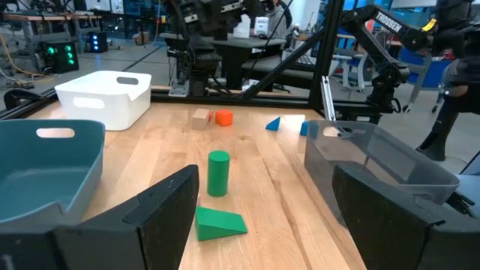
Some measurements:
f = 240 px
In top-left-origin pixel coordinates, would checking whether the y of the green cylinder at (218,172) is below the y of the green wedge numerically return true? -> Yes.
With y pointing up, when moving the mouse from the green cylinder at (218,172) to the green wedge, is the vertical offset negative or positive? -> Negative.
